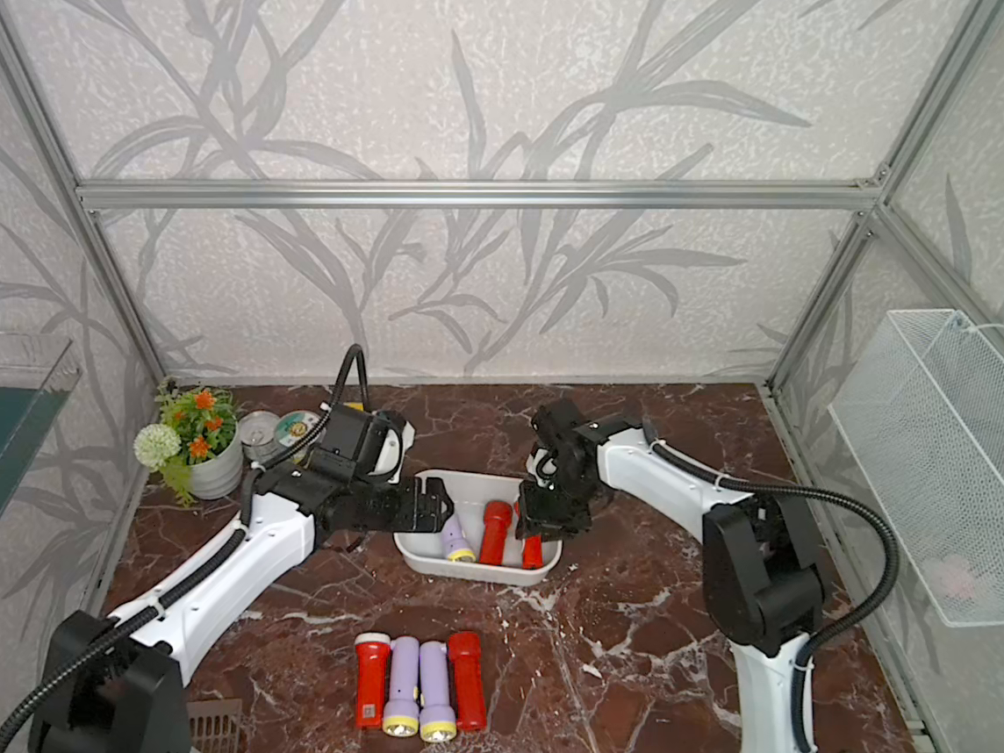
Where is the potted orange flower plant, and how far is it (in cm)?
(196, 445), 96.9 cm
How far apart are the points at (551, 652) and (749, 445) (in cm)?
53.9
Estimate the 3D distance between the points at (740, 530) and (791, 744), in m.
0.236
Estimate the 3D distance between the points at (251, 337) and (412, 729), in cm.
74.5
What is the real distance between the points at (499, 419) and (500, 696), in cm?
49.2
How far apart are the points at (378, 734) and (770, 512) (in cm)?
54.1
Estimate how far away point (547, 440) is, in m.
0.836
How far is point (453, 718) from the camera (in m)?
0.820
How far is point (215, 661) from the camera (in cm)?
89.9
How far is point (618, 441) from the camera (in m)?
0.725
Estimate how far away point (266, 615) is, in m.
0.933
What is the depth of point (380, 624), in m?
0.935
